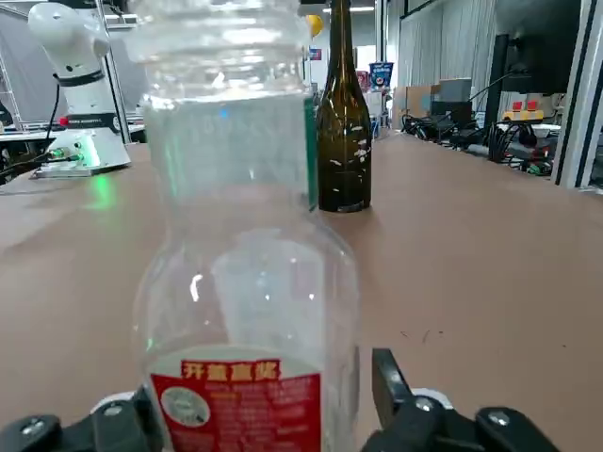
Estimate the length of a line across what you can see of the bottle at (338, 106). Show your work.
Actual size: about 6.5 cm
Endpoints: (320, 106), (366, 106)
Apparent size = 366 - 320 = 46 px
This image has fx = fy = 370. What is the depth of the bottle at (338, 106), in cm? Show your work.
Depth = focal length * actual size / apparent size = 370 * 6.5 / 46 = 52.3 cm
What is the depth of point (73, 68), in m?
0.89
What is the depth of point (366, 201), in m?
0.56
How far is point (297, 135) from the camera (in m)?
0.11
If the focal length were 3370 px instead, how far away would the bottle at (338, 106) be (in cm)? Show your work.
Depth = focal length * actual size / apparent size = 3370 * 6.5 / 46 = 476.2 cm
